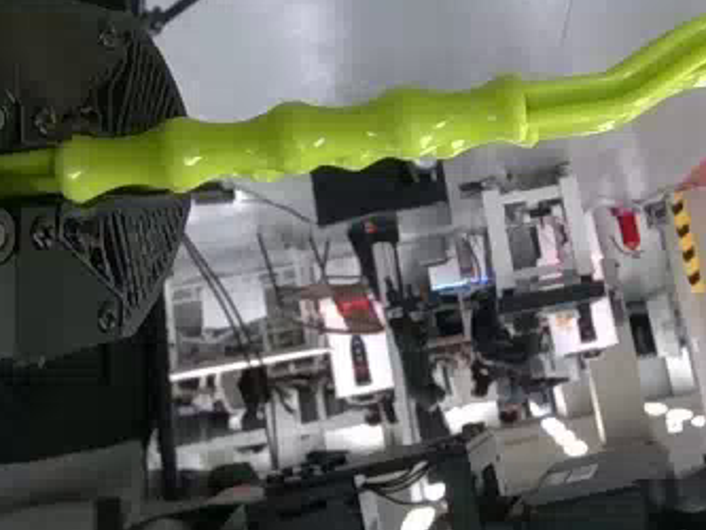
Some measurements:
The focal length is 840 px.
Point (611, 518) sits 258 millimeters from the camera.
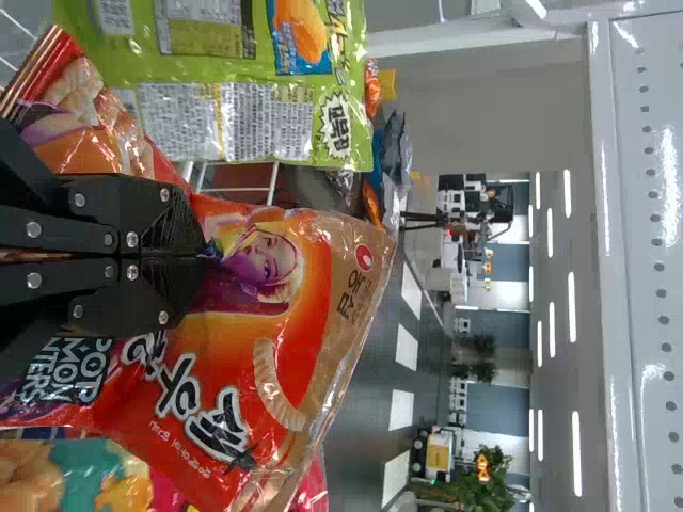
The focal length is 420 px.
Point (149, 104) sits 283 millimeters from the camera.
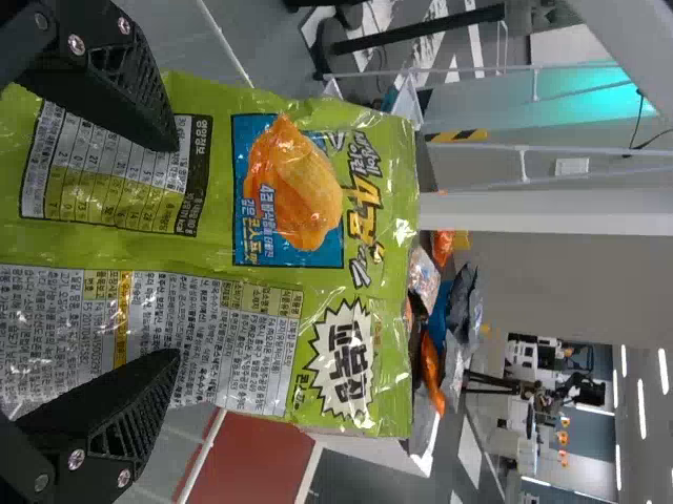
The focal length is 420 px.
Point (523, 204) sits 199 millimeters from the camera.
